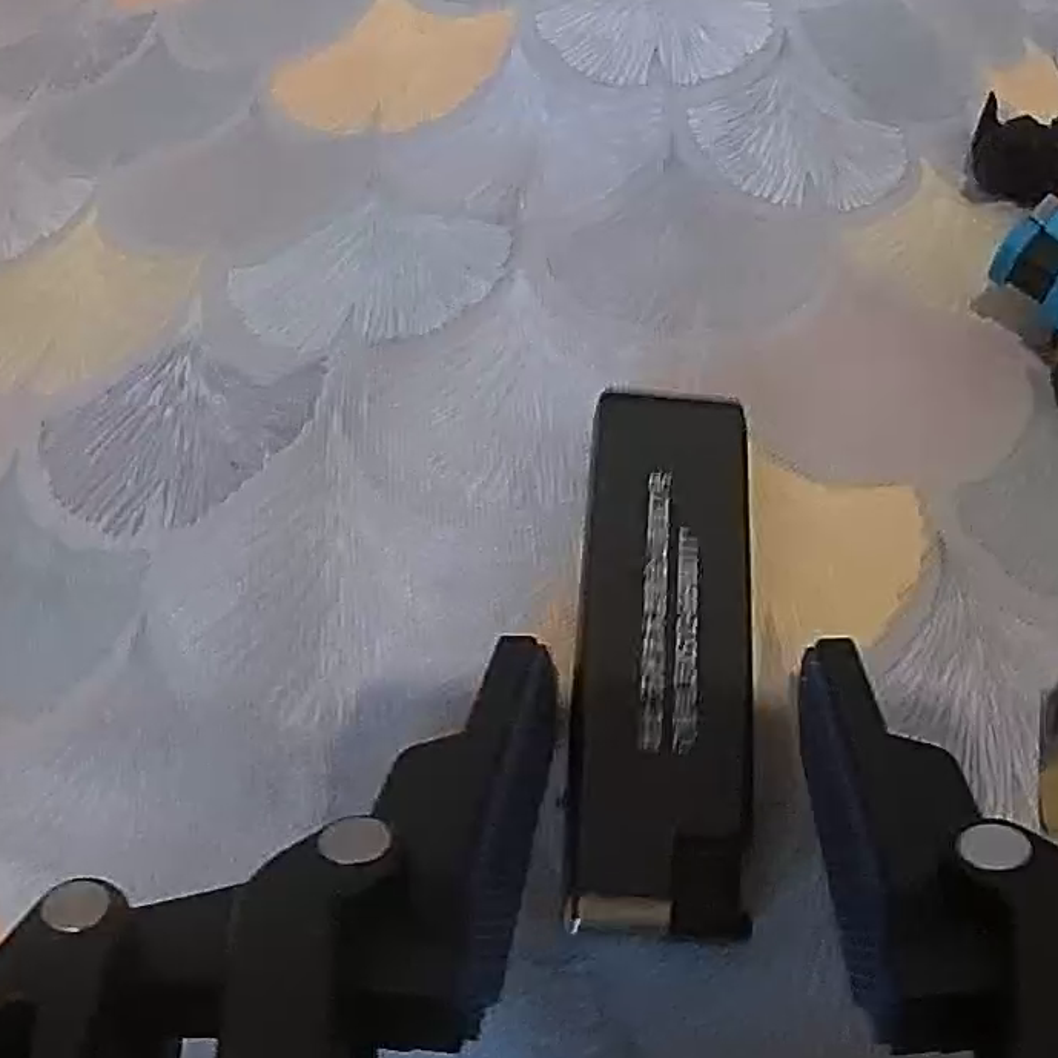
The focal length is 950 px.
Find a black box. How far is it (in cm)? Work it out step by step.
Pixel: (665, 621)
Edge pixels: (576, 662), (751, 667)
Size in the image = sqrt((751 - 576)^2 + (667 - 662)^2) = 175 px
True size ≈ 2.2 cm
Distance = focal length * true size / size in the image = 950 * 2.2 / 175 = 11.9 cm
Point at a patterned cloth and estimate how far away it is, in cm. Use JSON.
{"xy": [68, 441], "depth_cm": 13.7}
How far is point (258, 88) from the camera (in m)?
0.20
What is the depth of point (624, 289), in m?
0.17
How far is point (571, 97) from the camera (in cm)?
19.8
